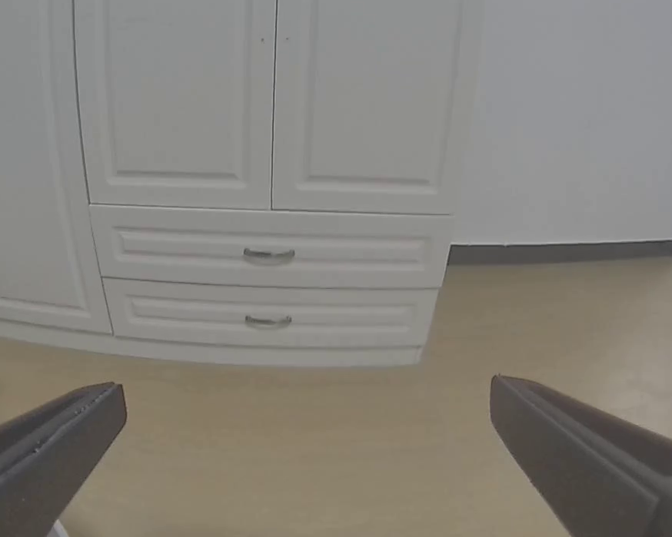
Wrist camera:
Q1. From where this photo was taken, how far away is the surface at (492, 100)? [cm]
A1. Estimated at 126.8 centimetres.

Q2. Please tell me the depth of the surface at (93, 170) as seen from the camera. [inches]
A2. Its depth is about 28.3 inches.

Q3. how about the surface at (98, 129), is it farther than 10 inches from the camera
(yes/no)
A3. Yes

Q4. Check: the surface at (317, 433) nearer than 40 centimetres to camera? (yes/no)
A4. No

